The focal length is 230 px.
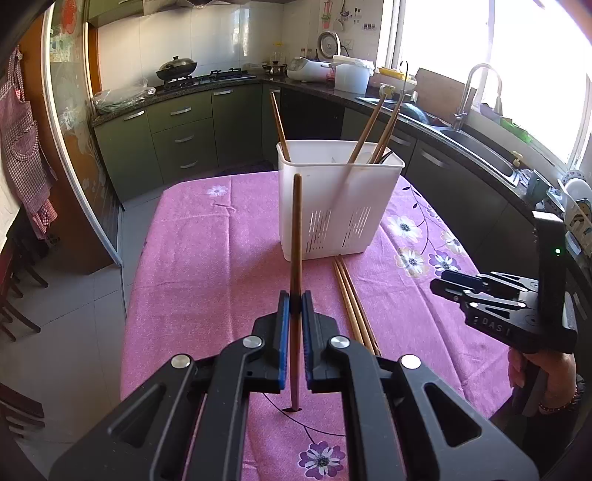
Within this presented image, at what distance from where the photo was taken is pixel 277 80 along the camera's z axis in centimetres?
129.0

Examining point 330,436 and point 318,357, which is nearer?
point 318,357

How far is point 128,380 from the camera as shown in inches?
7.09

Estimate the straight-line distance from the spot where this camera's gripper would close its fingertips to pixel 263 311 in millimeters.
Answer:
151

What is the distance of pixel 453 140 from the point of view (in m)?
0.611

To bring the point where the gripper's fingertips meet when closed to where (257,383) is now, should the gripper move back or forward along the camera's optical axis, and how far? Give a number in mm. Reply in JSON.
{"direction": "back", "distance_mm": 65}

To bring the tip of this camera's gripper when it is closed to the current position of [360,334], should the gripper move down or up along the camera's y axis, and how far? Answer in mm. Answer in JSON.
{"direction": "down", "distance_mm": 76}

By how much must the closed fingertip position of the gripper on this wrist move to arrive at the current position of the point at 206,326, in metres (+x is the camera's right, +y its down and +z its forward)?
(-0.105, 0.067, 0.117)

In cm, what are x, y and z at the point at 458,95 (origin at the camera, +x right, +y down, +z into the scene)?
(88.2, -79.0, 78.4)

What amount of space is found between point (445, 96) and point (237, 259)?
1338 mm

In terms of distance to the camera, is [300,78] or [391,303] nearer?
[391,303]

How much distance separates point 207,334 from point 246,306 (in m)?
0.061

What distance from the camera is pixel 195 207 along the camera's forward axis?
0.398 m

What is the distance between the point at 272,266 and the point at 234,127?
5.281 ft

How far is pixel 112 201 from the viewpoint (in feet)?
4.050

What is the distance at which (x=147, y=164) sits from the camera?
1339 mm

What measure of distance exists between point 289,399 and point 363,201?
238 millimetres

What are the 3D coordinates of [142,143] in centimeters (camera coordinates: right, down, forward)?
(-105.1, -68.8, 121.4)

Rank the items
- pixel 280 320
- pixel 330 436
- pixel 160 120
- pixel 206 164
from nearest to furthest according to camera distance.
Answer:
1. pixel 280 320
2. pixel 330 436
3. pixel 160 120
4. pixel 206 164

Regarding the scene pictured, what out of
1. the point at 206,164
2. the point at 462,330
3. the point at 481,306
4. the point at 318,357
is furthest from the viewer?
the point at 206,164

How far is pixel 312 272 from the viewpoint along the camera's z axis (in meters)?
0.315

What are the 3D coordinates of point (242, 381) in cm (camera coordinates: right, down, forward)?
(-1.6, 4.3, 6.0)

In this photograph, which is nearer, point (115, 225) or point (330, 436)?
point (330, 436)

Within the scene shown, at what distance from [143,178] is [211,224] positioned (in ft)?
4.925

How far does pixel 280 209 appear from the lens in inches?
10.60

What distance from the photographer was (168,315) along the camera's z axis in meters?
0.251

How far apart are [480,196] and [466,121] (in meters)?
0.666
